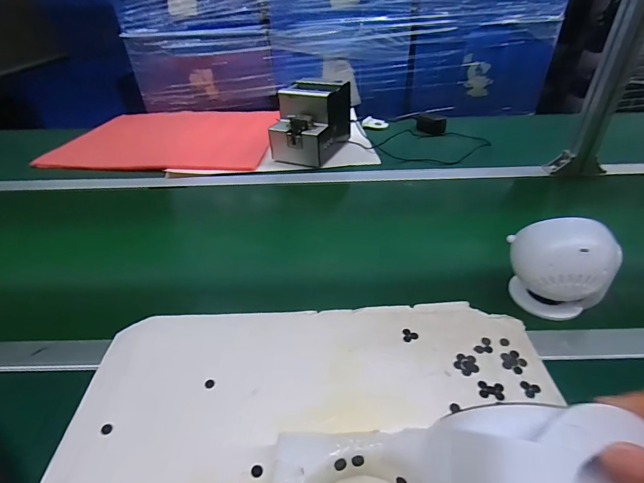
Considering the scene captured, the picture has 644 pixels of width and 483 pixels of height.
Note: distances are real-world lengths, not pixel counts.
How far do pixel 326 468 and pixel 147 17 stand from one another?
118.3 centimetres

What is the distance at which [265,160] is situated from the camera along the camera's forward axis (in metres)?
0.882

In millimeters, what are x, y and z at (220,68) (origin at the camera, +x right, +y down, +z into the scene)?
(-300, -513, 1103)

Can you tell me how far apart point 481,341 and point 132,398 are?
39.0cm

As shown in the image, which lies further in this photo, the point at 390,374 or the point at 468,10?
the point at 468,10

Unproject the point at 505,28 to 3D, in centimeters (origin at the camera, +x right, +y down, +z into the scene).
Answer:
(52.0, -60.4, 105.5)

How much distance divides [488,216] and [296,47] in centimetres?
81.0

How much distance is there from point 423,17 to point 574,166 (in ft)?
1.949

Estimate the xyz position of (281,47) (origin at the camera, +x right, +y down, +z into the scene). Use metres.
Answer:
(-0.118, -0.567, 1.090)

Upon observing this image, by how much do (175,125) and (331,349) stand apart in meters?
0.936

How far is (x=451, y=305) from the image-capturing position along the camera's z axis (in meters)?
0.480

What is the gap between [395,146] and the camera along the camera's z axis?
34.81 inches

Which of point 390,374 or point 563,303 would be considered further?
point 563,303

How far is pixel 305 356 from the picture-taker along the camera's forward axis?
430 millimetres

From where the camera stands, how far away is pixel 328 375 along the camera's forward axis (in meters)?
0.410

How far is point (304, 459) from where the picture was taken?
0.995 ft

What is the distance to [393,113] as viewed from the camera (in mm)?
1219

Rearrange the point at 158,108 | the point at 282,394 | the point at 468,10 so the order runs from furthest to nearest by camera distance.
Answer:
the point at 158,108, the point at 468,10, the point at 282,394

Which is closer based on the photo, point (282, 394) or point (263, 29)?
point (282, 394)

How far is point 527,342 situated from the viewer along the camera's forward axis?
434 mm

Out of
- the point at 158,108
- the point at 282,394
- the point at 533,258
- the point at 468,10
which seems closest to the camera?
the point at 282,394

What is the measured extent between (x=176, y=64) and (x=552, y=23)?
42.52 inches

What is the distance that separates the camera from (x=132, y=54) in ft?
3.557
